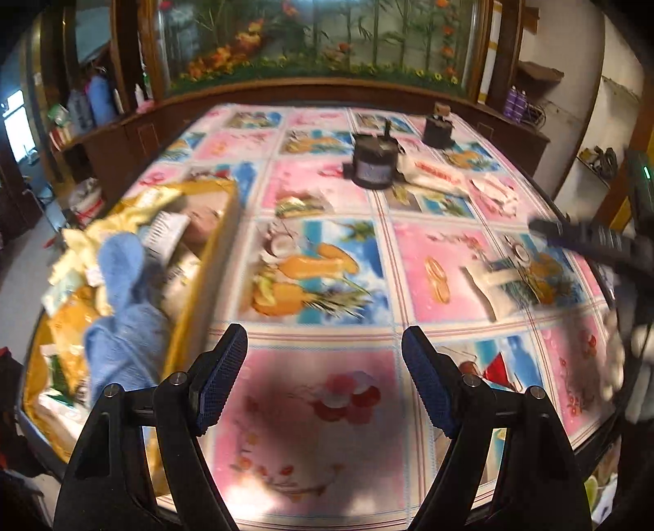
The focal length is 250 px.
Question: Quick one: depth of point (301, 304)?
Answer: About 20.4 cm.

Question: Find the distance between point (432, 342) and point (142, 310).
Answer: About 21.2 cm.

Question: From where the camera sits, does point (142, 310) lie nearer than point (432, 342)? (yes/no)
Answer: Yes.

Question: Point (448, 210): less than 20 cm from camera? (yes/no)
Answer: No.

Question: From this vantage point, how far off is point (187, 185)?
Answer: About 24.9 cm.

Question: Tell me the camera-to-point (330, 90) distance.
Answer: About 104.7 cm.

